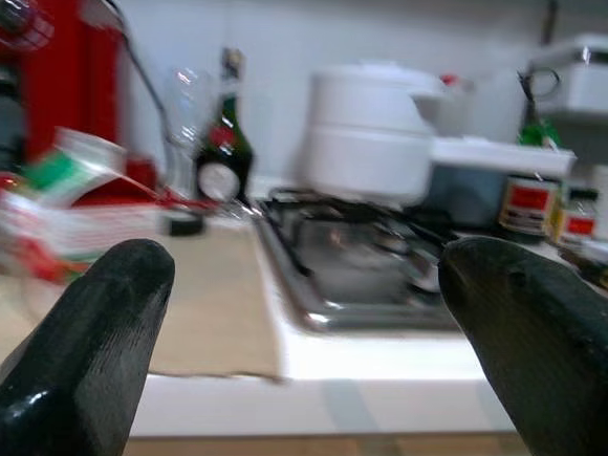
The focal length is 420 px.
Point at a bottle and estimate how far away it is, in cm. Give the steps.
Pixel: (224, 155)
Opposite edges: (217, 200), (239, 51)
Size in pixels = sqrt((239 - 217)^2 + (200 - 51)^2) = 151 px
Actual size ≈ 23.0 cm
Depth = focal length * actual size / size in pixels = 420 * 23.0 / 151 = 64.0 cm
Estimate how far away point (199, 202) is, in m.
0.607
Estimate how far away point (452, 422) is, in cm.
24.9
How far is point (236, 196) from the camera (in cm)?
65.7
